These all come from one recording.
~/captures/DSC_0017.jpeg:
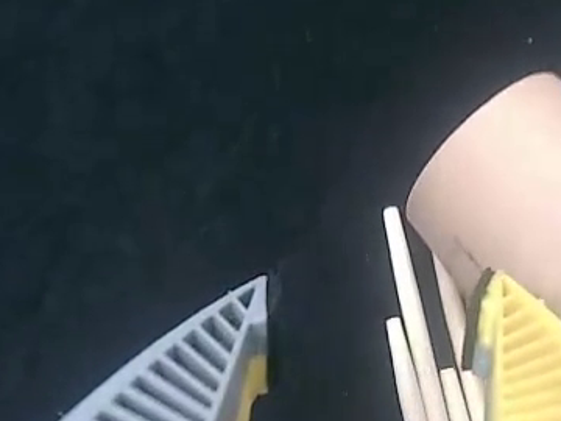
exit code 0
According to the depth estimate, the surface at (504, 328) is 4.5 inches from the camera.
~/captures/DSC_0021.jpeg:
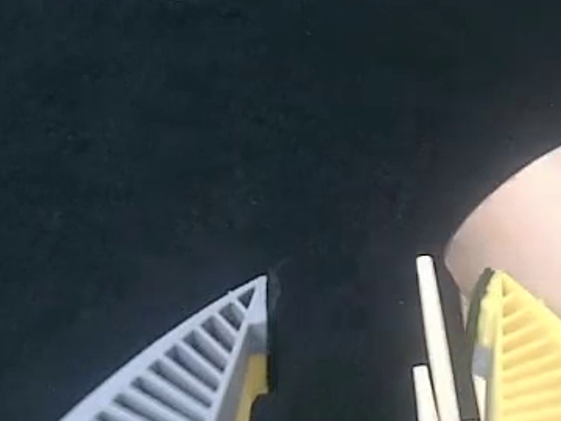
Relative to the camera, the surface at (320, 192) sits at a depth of 8.5 inches.
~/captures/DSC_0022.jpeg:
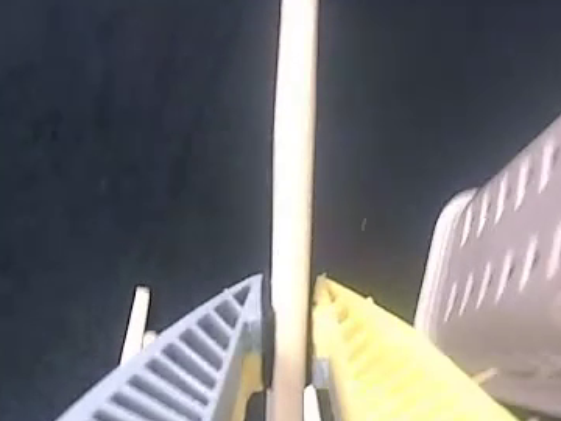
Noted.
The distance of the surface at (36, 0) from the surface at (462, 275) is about 7.1 inches.
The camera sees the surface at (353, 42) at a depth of 10.6 inches.
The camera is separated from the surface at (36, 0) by 10.4 inches.
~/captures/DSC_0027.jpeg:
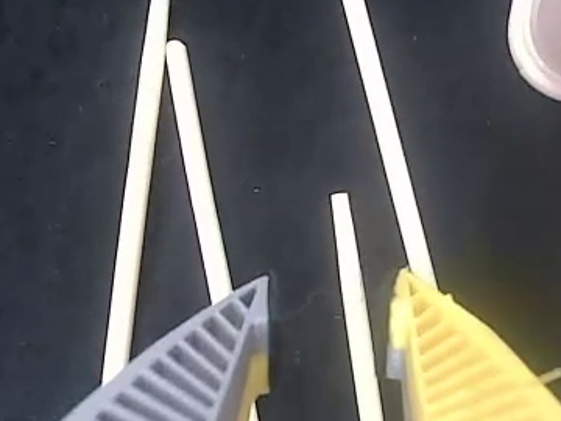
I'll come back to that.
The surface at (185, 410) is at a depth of 3.8 inches.
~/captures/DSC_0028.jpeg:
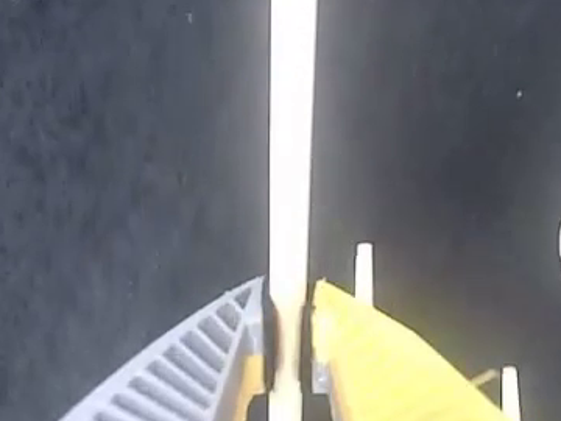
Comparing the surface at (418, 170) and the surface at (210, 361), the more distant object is the surface at (418, 170).
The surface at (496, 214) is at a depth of 7.6 inches.
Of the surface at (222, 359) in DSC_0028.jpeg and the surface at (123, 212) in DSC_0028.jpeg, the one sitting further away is the surface at (123, 212) in DSC_0028.jpeg.
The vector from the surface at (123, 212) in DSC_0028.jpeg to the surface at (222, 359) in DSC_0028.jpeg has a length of 3.8 inches.
